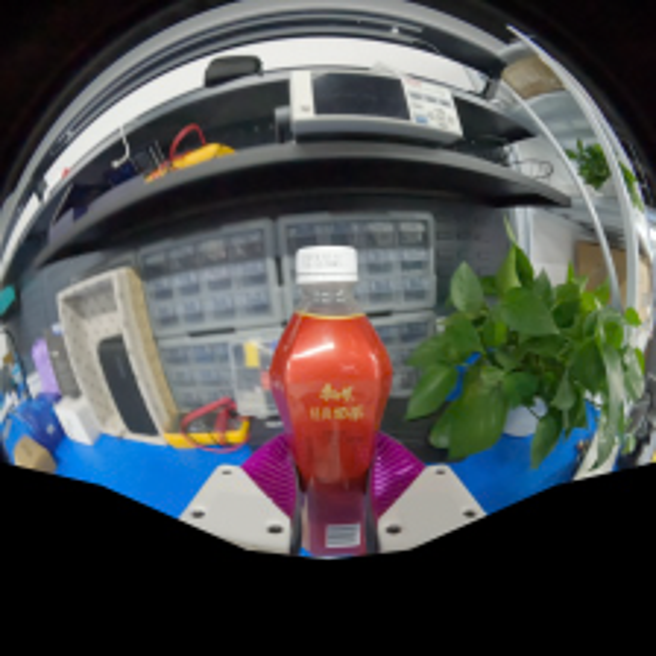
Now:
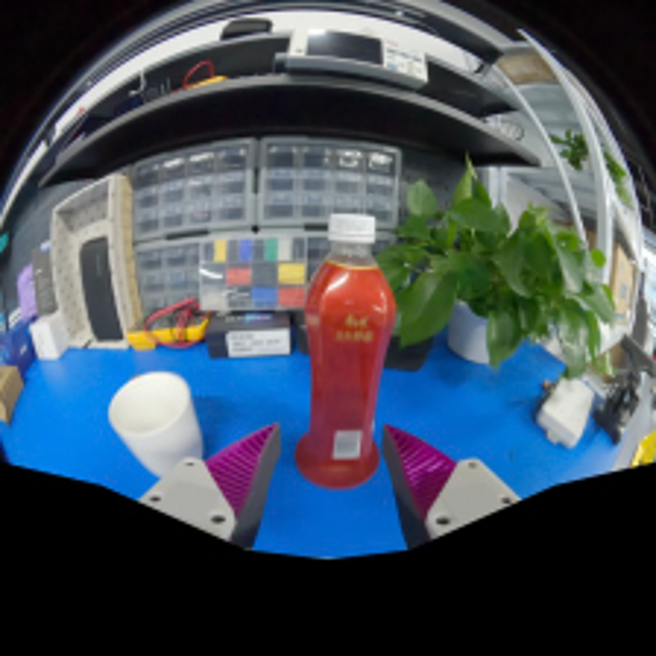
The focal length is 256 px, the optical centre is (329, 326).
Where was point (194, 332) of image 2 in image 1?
[235, 436]
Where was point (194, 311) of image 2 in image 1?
[232, 412]
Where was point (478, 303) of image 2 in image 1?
[524, 395]
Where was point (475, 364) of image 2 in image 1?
[517, 438]
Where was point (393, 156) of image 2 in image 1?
[426, 224]
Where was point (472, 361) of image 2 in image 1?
[514, 435]
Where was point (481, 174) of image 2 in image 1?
[508, 213]
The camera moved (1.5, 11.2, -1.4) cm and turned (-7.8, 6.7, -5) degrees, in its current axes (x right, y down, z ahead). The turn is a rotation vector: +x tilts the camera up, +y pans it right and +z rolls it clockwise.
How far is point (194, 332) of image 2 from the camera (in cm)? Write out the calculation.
In image 1: (235, 436)
Lens distortion: too large to triangulate
Estimated depth ≈ 41.0 cm
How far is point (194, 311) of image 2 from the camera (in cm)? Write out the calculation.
In image 1: (232, 412)
Lens distortion: too large to triangulate
Estimated depth ≈ 44.2 cm
